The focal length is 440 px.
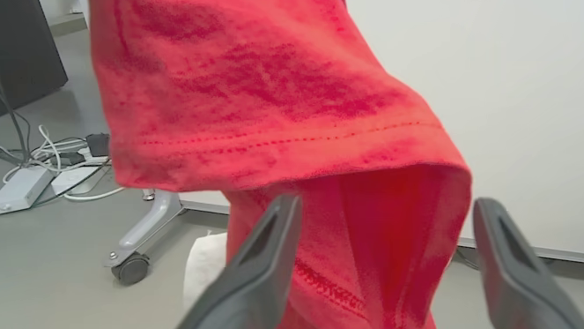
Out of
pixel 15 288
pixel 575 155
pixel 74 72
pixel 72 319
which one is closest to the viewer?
pixel 575 155

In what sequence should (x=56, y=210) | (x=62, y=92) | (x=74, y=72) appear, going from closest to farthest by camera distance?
1. (x=56, y=210)
2. (x=62, y=92)
3. (x=74, y=72)

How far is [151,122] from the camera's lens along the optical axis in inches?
5.12

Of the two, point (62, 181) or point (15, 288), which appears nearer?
point (15, 288)

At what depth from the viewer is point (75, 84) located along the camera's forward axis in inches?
83.84

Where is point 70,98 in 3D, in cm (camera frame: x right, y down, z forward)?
(-87.4, -26.3, 196.4)

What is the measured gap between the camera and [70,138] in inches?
62.20

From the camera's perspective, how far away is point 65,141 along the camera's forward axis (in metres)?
1.536

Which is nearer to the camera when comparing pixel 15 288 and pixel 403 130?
pixel 403 130

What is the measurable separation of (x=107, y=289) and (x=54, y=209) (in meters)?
0.402

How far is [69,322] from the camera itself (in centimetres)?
83.8

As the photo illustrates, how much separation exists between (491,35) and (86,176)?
1.090m

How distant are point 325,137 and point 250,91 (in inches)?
0.97

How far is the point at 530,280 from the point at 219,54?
97mm

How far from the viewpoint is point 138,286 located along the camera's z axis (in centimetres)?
89.1

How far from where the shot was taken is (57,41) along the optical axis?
254.9 cm

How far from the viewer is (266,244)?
8.8 cm

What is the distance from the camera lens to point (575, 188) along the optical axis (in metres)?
0.611

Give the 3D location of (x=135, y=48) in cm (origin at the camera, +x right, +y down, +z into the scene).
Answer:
(-4.1, -3.1, 12.9)

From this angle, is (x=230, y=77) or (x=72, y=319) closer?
(x=230, y=77)

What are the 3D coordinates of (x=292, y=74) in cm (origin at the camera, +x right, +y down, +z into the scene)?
(0.0, -2.4, 12.1)

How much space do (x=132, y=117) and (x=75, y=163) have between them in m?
1.343

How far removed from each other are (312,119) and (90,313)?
2.828 feet
